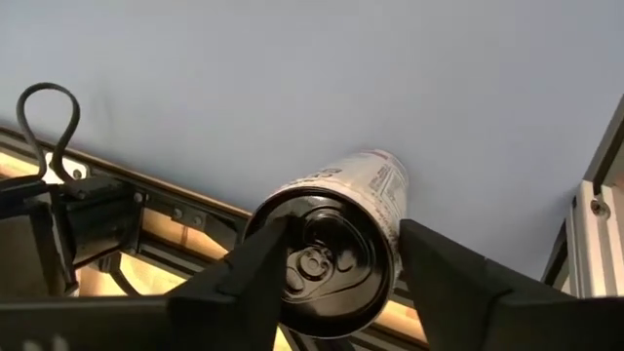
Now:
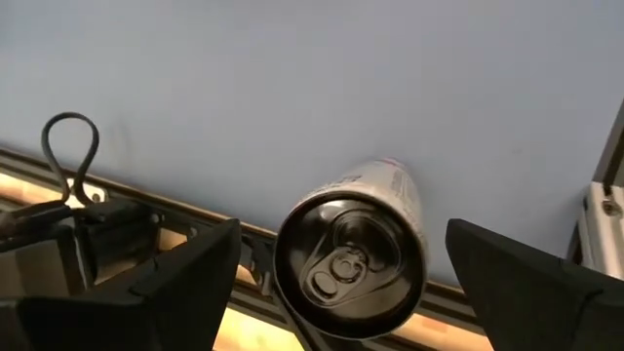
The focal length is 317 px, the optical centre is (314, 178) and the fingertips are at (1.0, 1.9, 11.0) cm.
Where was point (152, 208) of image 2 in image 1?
[136, 187]
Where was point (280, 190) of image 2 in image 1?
[269, 175]
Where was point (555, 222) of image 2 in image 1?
[542, 220]
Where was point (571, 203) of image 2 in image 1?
[561, 201]
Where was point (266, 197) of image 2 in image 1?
[254, 181]
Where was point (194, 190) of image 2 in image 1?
[180, 170]
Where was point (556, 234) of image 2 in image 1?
[543, 231]
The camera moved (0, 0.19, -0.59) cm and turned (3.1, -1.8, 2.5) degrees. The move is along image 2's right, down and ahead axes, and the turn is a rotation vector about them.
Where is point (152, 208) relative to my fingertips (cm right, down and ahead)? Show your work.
Match in image 1: (136, 187)
Lens distortion: small
Without the rotation = (136, 187) rotated by (-3.1, 1.8, -2.5) degrees = (149, 211)
Shift in x = 149 − 152 = -3 px, too small to triangulate
Depth by eye ≈ 29.1 cm
Right of the camera = (x − centre x) × depth / focal length = (152 − 314) × 29.1 / 317 = -14.9 cm
Down from the camera = (y − centre y) × depth / focal length = (208 − 178) × 29.1 / 317 = 2.8 cm
From the fingertips = (right, down, depth) − fingertips = (-14.9, 2.8, 29.1) − (1.0, 1.9, 11.0) = (-15.9, 0.9, 18.1) cm
Would closing now pinch that exact spot? no
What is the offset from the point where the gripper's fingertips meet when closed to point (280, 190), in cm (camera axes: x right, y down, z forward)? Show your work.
Match in image 1: (269, 175)
Lens distortion: small
Without the rotation = (269, 175) rotated by (-3.1, 1.8, -2.5) degrees = (279, 194)
Shift in y = 194 − 190 = 4 px, too small to triangulate
Depth by eye ≈ 25.2 cm
Right of the camera = (x − centre x) × depth / focal length = (280 − 314) × 25.2 / 317 = -2.7 cm
Down from the camera = (y − centre y) × depth / focal length = (190 − 178) × 25.2 / 317 = 1.0 cm
From the fingertips = (right, down, depth) − fingertips = (-2.7, 1.0, 25.2) − (1.0, 1.9, 11.0) = (-3.7, -0.9, 14.2) cm
Would closing now pinch that exact spot? no
